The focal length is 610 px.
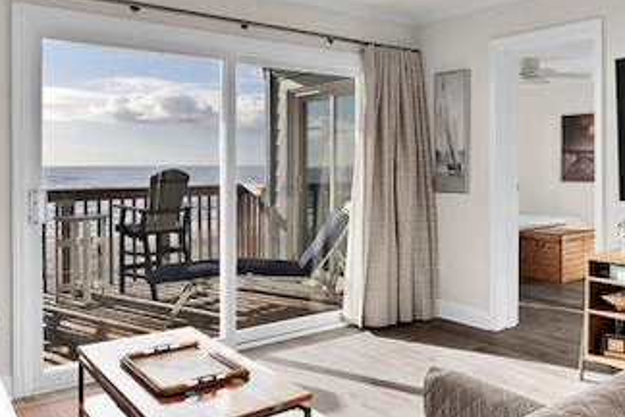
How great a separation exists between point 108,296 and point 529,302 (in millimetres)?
3359

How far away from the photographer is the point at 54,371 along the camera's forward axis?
3.66 metres

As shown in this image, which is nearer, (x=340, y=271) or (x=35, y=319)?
(x=35, y=319)

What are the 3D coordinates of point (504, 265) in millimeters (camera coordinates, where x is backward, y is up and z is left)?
(-4490, -423, -1452)

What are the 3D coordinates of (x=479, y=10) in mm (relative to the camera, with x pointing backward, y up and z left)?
(-4390, 1501, -1269)

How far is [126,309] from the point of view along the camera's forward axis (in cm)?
407

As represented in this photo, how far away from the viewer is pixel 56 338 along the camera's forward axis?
12.4 ft

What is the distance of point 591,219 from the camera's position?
701 cm

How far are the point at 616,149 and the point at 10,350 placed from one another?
3.62 m

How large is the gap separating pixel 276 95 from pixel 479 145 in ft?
5.15

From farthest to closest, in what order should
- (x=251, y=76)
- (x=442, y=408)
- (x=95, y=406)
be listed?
(x=251, y=76) → (x=95, y=406) → (x=442, y=408)

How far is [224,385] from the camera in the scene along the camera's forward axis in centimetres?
232

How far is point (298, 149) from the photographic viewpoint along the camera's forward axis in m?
4.55

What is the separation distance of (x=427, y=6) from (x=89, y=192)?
274 centimetres

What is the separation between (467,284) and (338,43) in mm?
2103

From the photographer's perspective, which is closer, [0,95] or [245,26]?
[0,95]

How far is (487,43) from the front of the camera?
4357mm

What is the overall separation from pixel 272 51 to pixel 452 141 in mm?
1579

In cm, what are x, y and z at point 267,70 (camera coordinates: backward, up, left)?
(-424, 97, 31)

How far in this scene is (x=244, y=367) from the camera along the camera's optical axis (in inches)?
95.5

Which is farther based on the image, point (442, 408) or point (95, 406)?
point (95, 406)

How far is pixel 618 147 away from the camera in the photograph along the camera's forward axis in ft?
11.5

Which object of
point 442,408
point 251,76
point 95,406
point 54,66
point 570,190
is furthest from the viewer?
point 570,190
